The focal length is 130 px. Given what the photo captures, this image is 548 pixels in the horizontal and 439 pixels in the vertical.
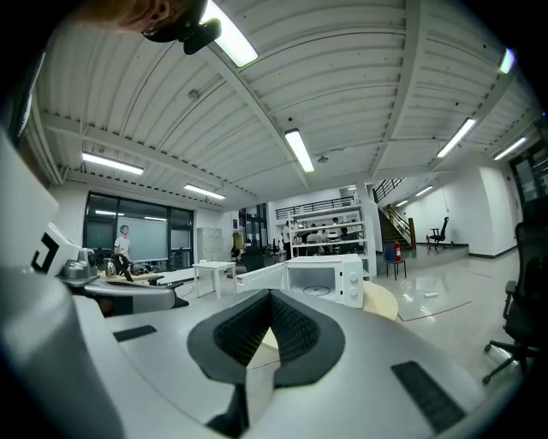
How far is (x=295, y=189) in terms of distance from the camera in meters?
4.120

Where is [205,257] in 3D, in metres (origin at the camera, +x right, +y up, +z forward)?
(-2.351, -1.145, 4.205)

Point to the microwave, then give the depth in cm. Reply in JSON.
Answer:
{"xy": [325, 280], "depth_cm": 84.3}

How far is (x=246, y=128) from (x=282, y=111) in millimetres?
628

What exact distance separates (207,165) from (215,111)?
139.7 cm

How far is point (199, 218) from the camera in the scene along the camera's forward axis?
4406 mm

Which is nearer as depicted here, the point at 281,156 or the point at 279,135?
the point at 279,135

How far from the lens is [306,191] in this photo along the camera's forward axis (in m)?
3.972

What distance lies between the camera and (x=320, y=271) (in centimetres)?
88.2

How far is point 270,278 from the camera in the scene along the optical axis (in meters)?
0.644

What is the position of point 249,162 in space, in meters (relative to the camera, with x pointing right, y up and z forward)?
(-0.494, 1.387, 2.684)

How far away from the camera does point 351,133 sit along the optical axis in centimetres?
184.0

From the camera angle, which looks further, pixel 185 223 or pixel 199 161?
pixel 185 223

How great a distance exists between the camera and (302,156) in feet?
6.640

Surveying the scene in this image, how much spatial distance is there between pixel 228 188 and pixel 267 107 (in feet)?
8.081

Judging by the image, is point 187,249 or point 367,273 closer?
point 367,273

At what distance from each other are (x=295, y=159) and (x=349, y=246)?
2838 millimetres

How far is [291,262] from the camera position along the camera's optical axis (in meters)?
0.766
